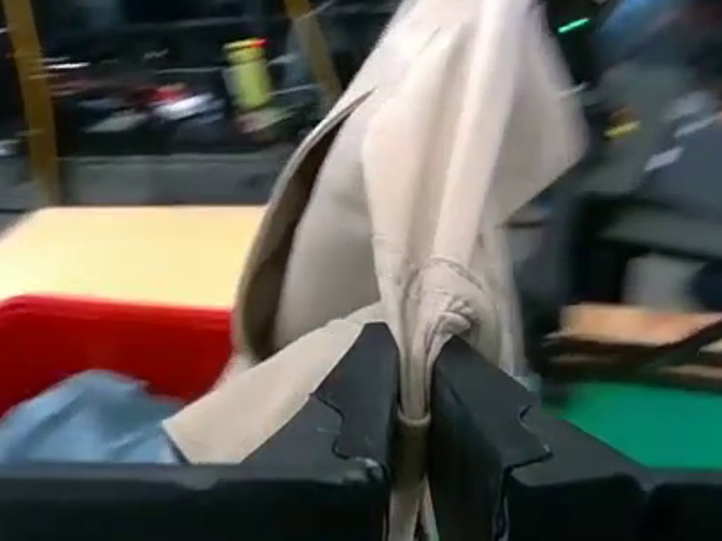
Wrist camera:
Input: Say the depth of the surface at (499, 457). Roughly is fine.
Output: I'd estimate 6 centimeters.
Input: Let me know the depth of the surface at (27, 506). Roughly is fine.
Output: 4 centimeters or so.
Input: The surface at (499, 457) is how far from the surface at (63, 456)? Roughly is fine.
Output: Estimated: 75 centimeters.
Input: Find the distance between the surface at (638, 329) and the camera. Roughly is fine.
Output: Around 87 centimeters.
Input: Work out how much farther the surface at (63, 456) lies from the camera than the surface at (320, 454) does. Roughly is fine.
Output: 62 centimeters more distance.
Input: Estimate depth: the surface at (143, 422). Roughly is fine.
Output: The surface at (143, 422) sits about 74 centimeters away.
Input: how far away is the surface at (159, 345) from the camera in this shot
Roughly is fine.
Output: Roughly 72 centimeters.
